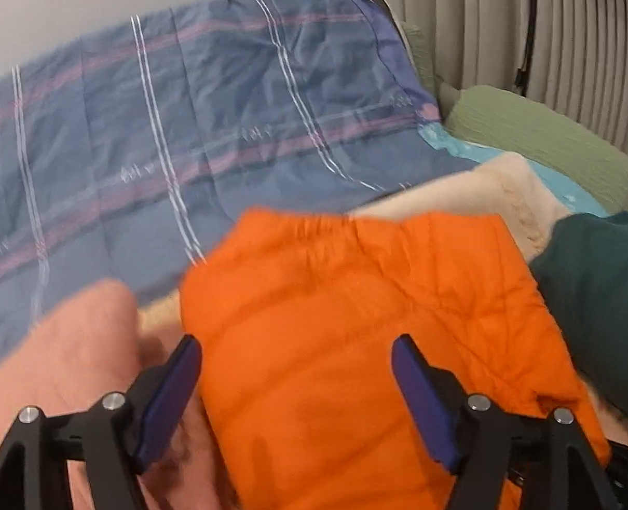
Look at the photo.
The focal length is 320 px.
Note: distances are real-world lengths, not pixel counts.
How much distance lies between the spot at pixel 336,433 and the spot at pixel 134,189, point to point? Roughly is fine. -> 538 mm
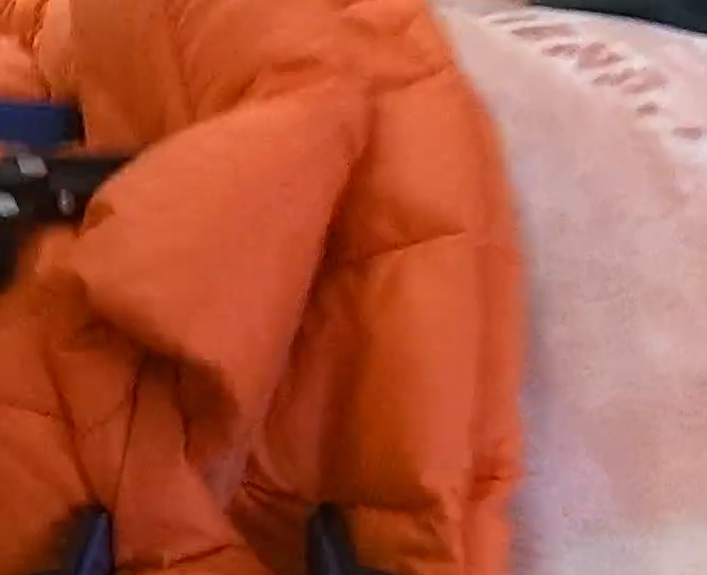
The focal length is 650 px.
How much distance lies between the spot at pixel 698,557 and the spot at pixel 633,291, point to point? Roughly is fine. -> 74 mm
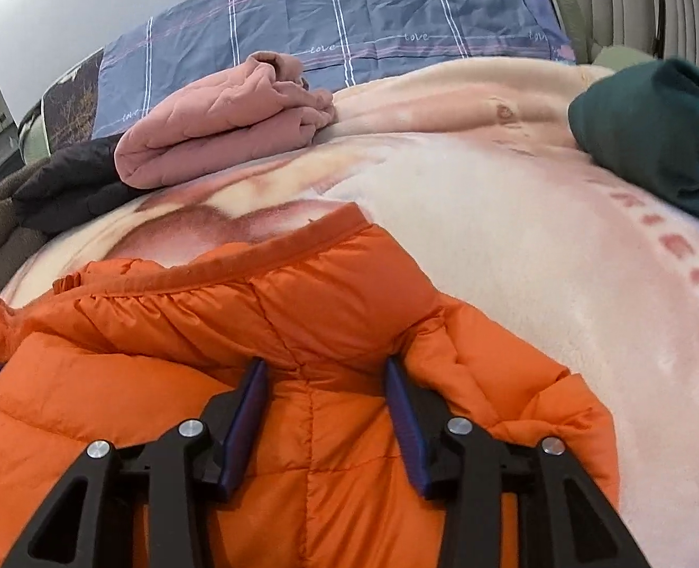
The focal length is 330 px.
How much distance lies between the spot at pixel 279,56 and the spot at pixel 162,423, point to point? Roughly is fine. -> 374 mm
